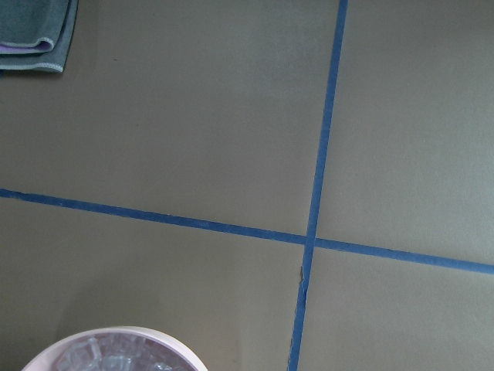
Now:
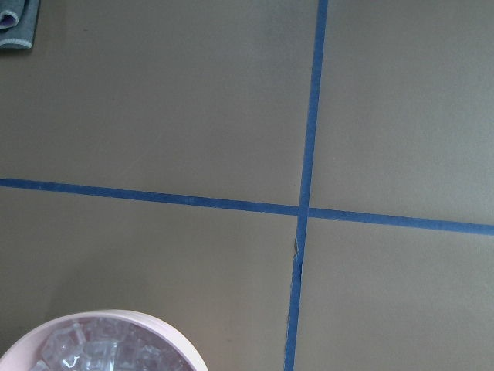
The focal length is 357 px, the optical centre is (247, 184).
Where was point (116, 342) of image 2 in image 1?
[130, 357]
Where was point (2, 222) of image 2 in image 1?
[21, 236]
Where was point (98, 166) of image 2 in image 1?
[119, 187]
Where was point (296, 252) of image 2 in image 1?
[302, 279]
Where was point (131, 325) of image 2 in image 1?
[147, 340]
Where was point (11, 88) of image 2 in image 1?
[40, 108]
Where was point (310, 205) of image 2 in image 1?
[317, 236]
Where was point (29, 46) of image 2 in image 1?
[61, 70]
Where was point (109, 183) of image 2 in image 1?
[129, 204]
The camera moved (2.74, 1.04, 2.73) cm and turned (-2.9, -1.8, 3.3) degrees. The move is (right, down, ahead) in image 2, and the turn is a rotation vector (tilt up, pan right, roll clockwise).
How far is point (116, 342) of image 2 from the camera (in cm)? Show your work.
In image 1: (130, 357)
Lens distortion: small
Corrected for the turn = (130, 357) rotated by (2.9, 1.8, -3.3) degrees = (154, 340)
Parallax in x = 154 − 116 = 38 px
Pixels from centre = 154 − 247 = -93 px
Depth = (focal length × move right − pixels from centre × move ahead) / parallax = (357 × 2.74 − (-93) × 2.73) / 38 = (978.18 − (-253.89)) / 38 = 1232.07 / 38 = 32.4 cm
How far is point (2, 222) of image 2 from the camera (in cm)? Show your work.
In image 1: (21, 236)
Lens distortion: small
Corrected for the turn = (21, 236) rotated by (2.9, 1.8, -3.3) degrees = (41, 229)
Parallax in x = 41 − 2 = 39 px
Pixels from centre = 41 − 247 = -206 px
Depth = (focal length × move right − pixels from centre × move ahead) / parallax = (357 × 2.74 − (-206) × 2.73) / 39 = (978.18 − (-562.38)) / 39 = 1540.56 / 39 = 39.5 cm
